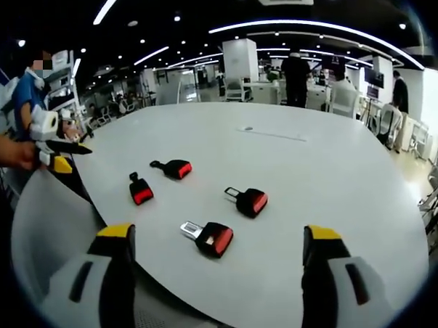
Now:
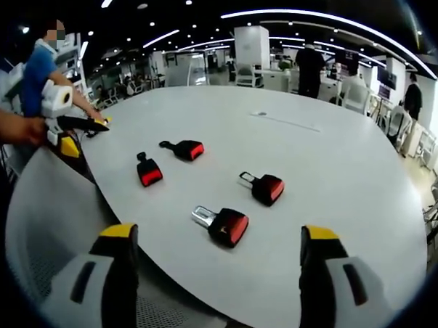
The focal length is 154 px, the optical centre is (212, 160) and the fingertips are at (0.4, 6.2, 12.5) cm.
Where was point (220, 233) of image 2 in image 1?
[206, 244]
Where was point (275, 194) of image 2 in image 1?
[258, 207]
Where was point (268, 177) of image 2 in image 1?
[251, 191]
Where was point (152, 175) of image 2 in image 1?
[144, 194]
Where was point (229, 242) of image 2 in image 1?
[215, 252]
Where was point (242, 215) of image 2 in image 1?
[226, 228]
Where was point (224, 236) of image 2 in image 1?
[209, 248]
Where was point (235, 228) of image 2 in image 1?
[220, 239]
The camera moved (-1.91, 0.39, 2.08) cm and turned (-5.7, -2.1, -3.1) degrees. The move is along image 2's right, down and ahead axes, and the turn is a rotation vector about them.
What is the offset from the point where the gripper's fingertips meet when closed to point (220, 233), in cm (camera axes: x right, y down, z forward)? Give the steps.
Match in image 1: (206, 244)
Lens distortion: too large to triangulate
Depth ≈ 19.6 cm
Right of the camera ≈ 1.1 cm
Down from the camera ≈ 10.1 cm
Offset = (right, down, depth) - fingertips = (1.1, 10.1, 19.6) - (0.4, 6.2, 12.5) = (0.7, 3.9, 7.1) cm
Between the fingers? no
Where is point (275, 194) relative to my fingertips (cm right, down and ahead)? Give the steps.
Match in image 1: (258, 207)
Lens distortion: too large to triangulate
Depth ≈ 24.4 cm
Right of the camera ≈ 10.8 cm
Down from the camera ≈ 6.0 cm
Offset = (right, down, depth) - fingertips = (10.8, 6.0, 24.4) - (0.4, 6.2, 12.5) = (10.4, -0.2, 11.9) cm
Between the fingers? no
